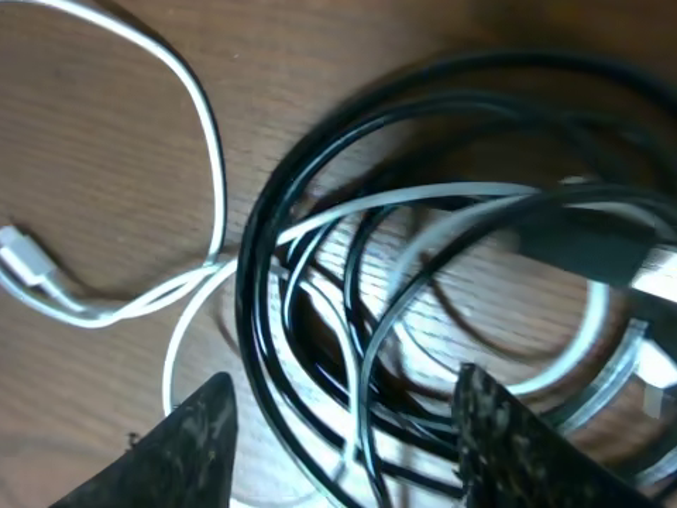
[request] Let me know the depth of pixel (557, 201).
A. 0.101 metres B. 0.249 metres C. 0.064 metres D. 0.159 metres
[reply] A.
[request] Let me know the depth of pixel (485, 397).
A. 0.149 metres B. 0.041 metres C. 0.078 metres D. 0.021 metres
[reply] C.
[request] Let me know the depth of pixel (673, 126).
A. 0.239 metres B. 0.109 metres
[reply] B.
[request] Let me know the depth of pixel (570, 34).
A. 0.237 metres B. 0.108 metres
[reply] B.
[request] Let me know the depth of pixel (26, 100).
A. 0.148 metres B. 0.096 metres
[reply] A.
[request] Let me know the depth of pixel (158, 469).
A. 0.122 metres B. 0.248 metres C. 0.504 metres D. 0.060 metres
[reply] D.
